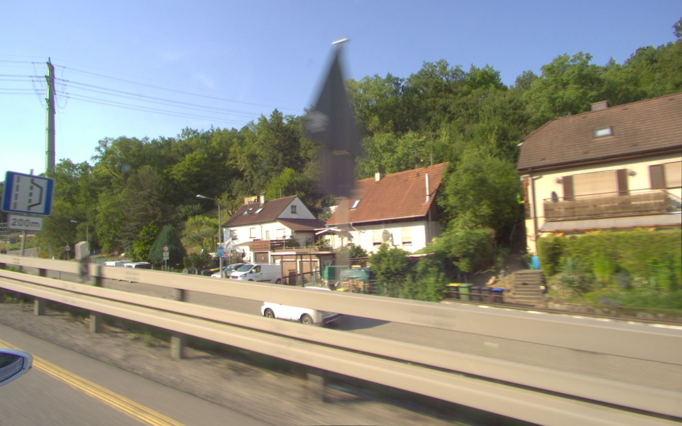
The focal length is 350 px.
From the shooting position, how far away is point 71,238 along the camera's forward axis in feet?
231

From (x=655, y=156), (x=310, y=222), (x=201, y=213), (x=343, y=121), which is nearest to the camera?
(x=343, y=121)

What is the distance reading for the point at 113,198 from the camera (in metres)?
69.8

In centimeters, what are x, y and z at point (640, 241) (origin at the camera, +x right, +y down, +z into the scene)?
(1281, 91, 1493)

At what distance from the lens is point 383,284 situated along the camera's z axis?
65.1 feet

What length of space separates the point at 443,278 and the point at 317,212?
1446 inches

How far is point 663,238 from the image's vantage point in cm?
1449

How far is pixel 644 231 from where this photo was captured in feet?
50.0

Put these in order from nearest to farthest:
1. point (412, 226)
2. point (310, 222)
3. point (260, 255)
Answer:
point (412, 226) → point (260, 255) → point (310, 222)

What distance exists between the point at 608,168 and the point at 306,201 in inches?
1528

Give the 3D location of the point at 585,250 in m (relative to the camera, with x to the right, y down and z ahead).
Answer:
(11.59, 1.43, 16.56)

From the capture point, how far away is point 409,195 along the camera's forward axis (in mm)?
28984

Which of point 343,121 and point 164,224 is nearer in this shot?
point 343,121

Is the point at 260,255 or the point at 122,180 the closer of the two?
the point at 260,255

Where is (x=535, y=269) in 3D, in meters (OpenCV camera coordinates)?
(11.40, 2.86, 20.53)

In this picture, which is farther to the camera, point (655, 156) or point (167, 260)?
point (167, 260)

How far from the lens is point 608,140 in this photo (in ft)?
64.7

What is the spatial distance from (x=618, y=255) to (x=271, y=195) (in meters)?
45.2

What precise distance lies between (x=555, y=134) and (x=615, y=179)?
17.1ft

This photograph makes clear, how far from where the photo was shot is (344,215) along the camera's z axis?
3.30 m

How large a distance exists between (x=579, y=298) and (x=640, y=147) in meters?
8.99

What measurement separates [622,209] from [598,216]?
988 millimetres

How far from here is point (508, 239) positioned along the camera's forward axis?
28.7 m
